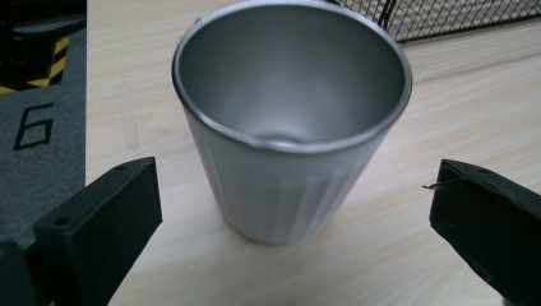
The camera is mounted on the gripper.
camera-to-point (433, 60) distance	27.0 centimeters
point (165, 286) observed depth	15.0 centimeters
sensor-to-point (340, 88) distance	14.5 centimeters
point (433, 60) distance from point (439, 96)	5.1 centimeters
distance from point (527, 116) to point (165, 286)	30.2 centimeters
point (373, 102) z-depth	12.8 centimeters
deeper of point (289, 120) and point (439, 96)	point (439, 96)
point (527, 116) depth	23.0 centimeters
